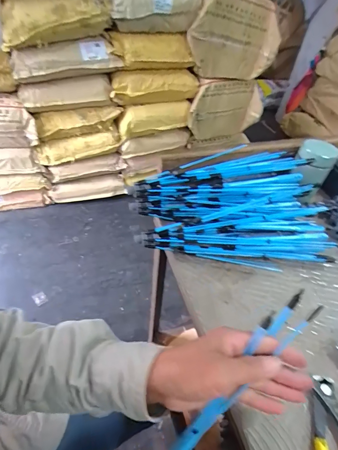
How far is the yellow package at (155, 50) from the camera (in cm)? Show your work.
Edge pixels: (113, 50), (191, 52)
True size ≈ 34.6 cm
Apparent size = √((191 - 113)² + (52 - 50)²) = 78 px
Focal length ≈ 270 px
Depth = focal length · true size / apparent size = 270 · 34.6 / 78 = 119.8 cm
